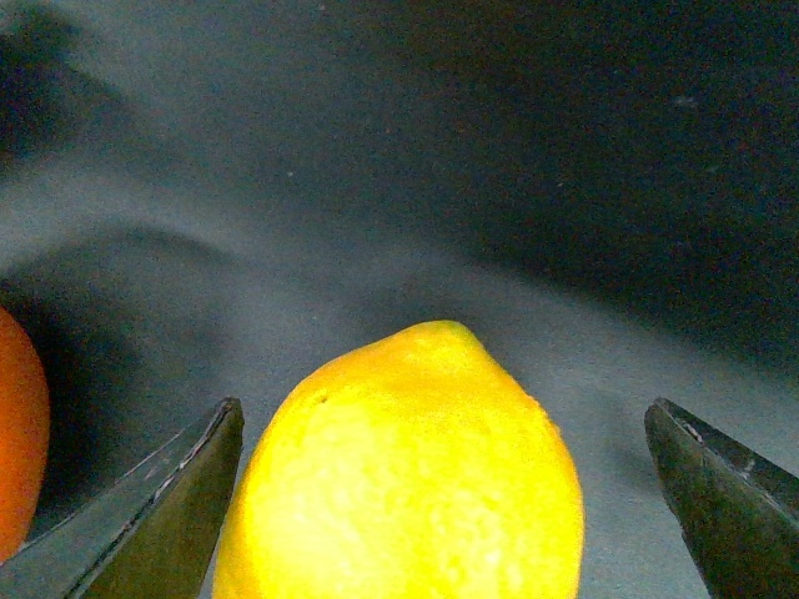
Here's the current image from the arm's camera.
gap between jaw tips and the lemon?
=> 2.9cm
